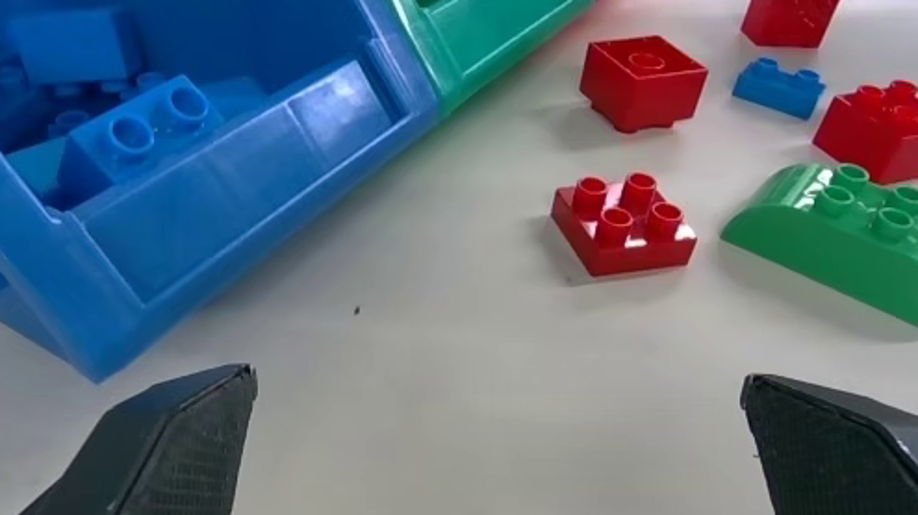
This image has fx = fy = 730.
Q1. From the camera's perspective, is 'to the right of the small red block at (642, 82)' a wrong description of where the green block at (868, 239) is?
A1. no

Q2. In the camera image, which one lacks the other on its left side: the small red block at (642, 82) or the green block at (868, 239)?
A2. the small red block

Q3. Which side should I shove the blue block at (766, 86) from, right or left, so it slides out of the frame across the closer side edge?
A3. left

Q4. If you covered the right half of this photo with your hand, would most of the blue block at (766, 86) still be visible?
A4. no

